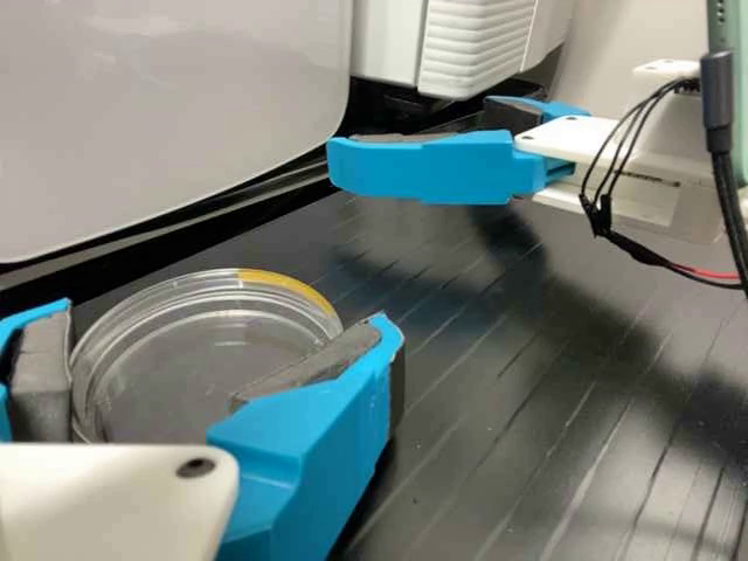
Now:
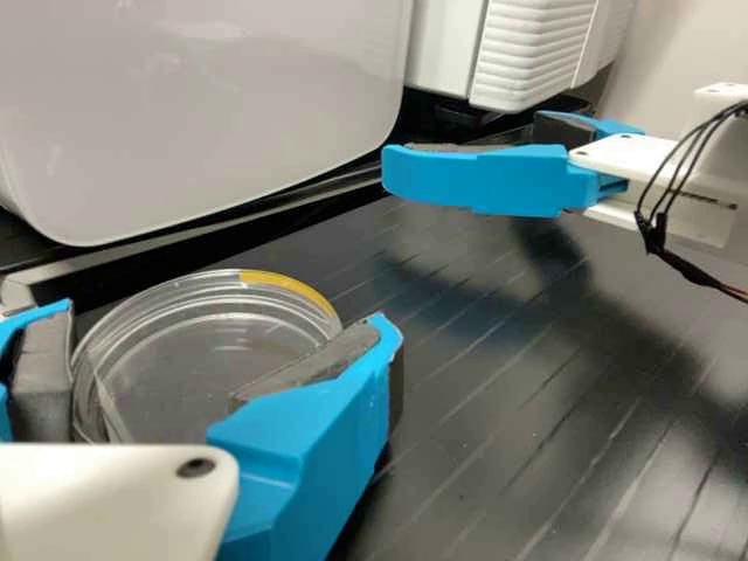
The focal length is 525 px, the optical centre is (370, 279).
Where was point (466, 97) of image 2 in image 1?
[415, 85]
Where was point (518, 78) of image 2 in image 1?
[464, 64]
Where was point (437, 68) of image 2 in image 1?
[384, 57]
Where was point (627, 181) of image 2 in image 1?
[574, 164]
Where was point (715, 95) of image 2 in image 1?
[653, 72]
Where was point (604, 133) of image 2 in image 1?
[551, 116]
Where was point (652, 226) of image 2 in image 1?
[597, 208]
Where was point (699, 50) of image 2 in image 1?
[645, 29]
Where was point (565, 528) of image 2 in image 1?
[524, 521]
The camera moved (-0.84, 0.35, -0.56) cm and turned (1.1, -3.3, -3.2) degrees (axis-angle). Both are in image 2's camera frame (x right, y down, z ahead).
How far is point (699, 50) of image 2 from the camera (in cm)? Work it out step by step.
In image 1: (645, 29)
Lens distortion: small
Corrected for the turn = (645, 29) rotated by (-1.1, 3.3, 3.2) degrees = (696, 50)
Parallax in x = 696 − 699 = -3 px, too small to triangulate
Estimated depth ≈ 61.8 cm
